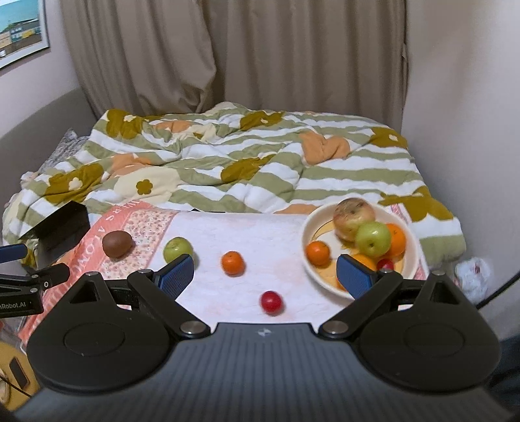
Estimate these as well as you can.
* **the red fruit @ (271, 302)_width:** 2.9 centimetres
